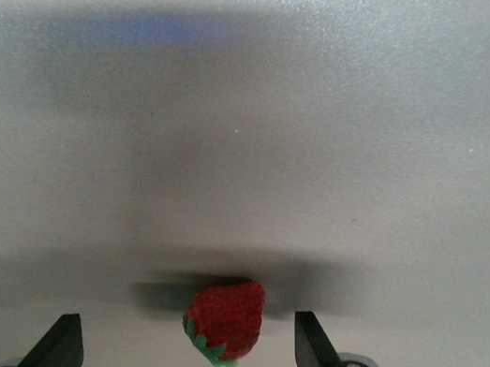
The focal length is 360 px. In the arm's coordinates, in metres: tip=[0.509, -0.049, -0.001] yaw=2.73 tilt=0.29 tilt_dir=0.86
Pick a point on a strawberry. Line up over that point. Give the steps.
Strawberry: at (222, 318)
Spot straight below the gripper: (190, 313)
Error right in the image ≈ 0.017 m
Error up in the image ≈ 0.017 m
Image right, in the arm's axes = (cos(yaw), sin(yaw)) = (cos(2.73), sin(2.73)) = (-0.916, 0.400)
Image up, in the arm's axes = (-sin(yaw), cos(yaw)) = (-0.400, -0.916)
Move = error right × image right + error up × image up = 0.017 × (-0.916, 0.400) + 0.017 × (-0.400, -0.916) = (-0.022, -0.009) m
Target = tip + move = (0.509, -0.049) + (-0.022, -0.009) = (0.487, -0.058) m
Length of the move = √((-0.022)² + (-0.009)²) = 0.024 m
Already lined up (within 0.02 m)? 0.024 ≥ 0.02, so no
